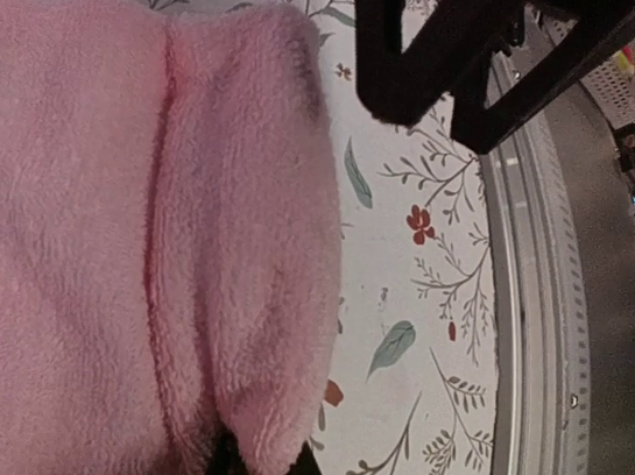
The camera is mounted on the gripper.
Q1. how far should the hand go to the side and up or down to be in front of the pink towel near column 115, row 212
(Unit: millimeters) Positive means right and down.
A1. [-37, -54]

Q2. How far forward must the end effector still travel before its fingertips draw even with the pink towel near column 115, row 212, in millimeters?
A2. 28

